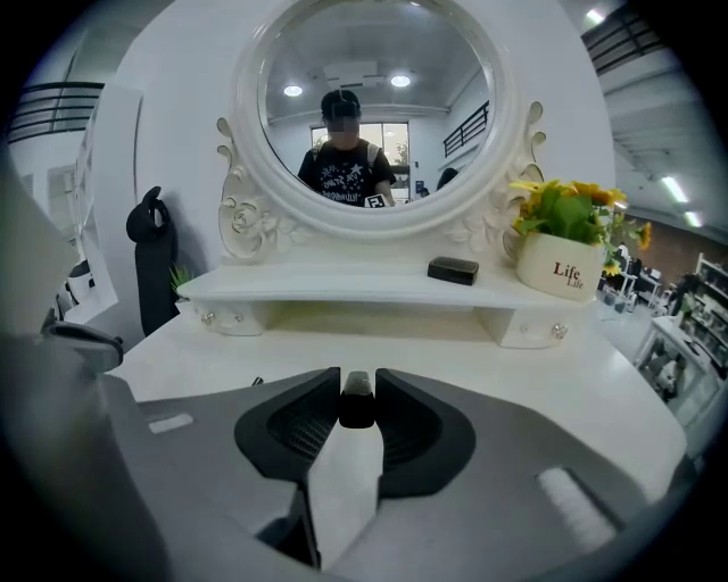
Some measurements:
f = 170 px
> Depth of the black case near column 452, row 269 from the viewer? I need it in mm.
211 millimeters.
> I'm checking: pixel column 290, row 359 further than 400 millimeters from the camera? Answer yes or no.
No.
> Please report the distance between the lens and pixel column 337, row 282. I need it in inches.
9.0 inches.
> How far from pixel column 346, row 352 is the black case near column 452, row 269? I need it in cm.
18.2 centimeters.
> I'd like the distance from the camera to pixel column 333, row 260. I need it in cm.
30.8 centimeters.
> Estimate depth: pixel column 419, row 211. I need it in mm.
242 millimeters.
